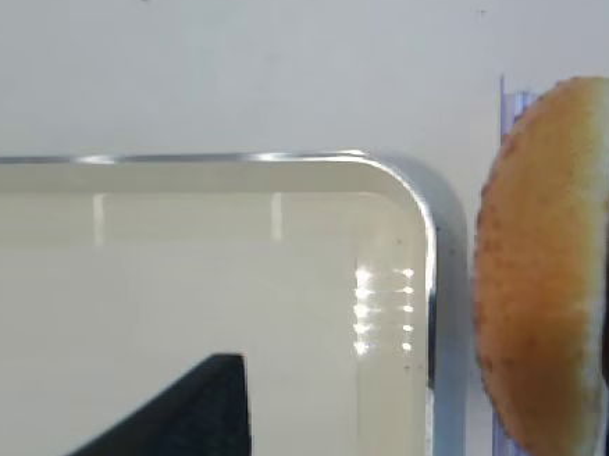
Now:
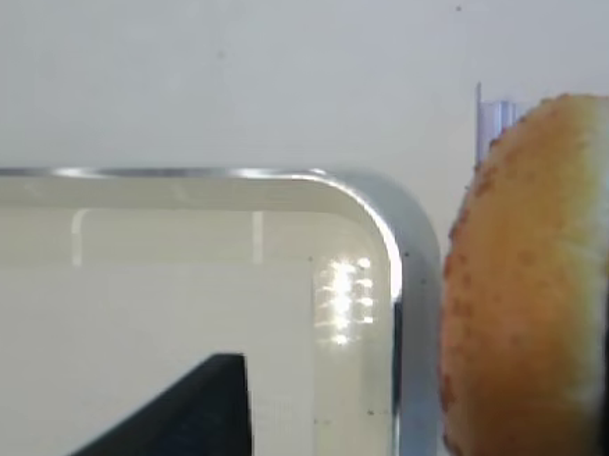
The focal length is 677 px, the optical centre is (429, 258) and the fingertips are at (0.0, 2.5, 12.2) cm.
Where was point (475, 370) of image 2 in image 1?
[502, 293]
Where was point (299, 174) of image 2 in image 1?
[334, 156]
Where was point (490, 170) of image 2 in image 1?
[514, 137]
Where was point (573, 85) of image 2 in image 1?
[583, 71]
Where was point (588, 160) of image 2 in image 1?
[594, 125]
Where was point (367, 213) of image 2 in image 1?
[403, 188]
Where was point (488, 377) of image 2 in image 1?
[513, 296]
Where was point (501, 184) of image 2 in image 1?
[523, 146]
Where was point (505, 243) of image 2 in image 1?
[526, 191]
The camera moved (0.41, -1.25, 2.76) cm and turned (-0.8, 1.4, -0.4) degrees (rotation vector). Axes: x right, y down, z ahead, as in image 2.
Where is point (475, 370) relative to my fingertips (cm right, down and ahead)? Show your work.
Same point in image 1: (502, 293)
Lens distortion: small
Without the rotation = (502, 293) rotated by (0.8, -1.4, 0.4) degrees = (485, 284)
Shift in y = 284 - 370 = -86 px
Pixels from centre = 284 - 258 = 26 px
Depth = (focal length * move down - pixels from centre * move ahead) / shift = (677 * (-1.25) - 26 * 2.76) / (-86) = (-846.25 - 71.76) / (-86) = -918.01 / (-86) = 10.7 cm
Right of the camera = (x - centre x) * depth / focal length = (475 - 429) * 10.7 / 677 = 0.7 cm
Down from the camera = (y - centre y) * depth / focal length = (370 - 258) * 10.7 / 677 = 1.8 cm
From the fingertips = (right, down, depth) - fingertips = (0.7, 1.8, 10.7) - (0.0, 2.5, 12.2) = (0.7, -0.7, -1.5) cm
Would closing now pinch that exact spot? maybe
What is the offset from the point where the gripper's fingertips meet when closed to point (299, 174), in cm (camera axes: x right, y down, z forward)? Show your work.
Same point in image 1: (334, 156)
Lens distortion: small
Without the rotation = (334, 156) rotated by (0.8, -1.4, 0.4) degrees = (318, 145)
Shift in y = 145 - 174 = -29 px
Pixels from centre = 145 - 258 = -113 px
Depth = (focal length * move down - pixels from centre * move ahead) / shift = (677 * (-1.25) - (-113) * 2.76) / (-29) = (-846.25 - (-311.88)) / (-29) = -534.37 / (-29) = 18.4 cm
Right of the camera = (x - centre x) * depth / focal length = (299 - 429) * 18.4 / 677 = -3.5 cm
Down from the camera = (y - centre y) * depth / focal length = (174 - 258) * 18.4 / 677 = -2.3 cm
From the fingertips = (right, down, depth) - fingertips = (-3.5, -2.3, 18.4) - (0.0, 2.5, 12.2) = (-3.5, -4.8, 6.2) cm
Would closing now pinch that exact spot? no
